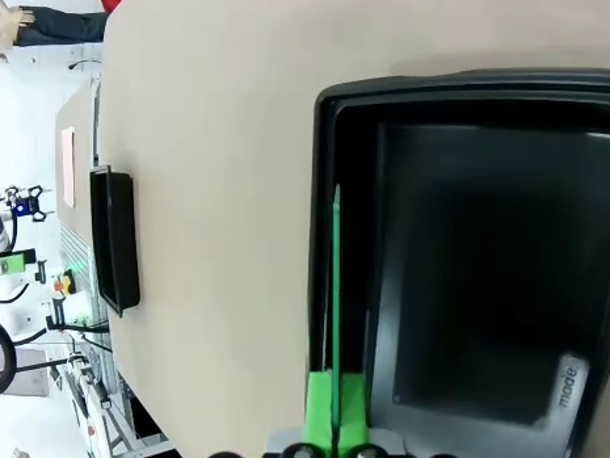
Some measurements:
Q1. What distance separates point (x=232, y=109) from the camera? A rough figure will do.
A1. 34 cm

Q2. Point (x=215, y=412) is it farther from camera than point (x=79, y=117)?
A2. No

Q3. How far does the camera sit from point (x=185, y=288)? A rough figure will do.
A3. 43 cm

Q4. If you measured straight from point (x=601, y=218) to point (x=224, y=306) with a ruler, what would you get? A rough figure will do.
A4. 29 cm

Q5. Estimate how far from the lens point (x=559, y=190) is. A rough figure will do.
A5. 15 cm

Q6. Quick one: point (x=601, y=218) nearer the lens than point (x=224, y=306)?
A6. Yes

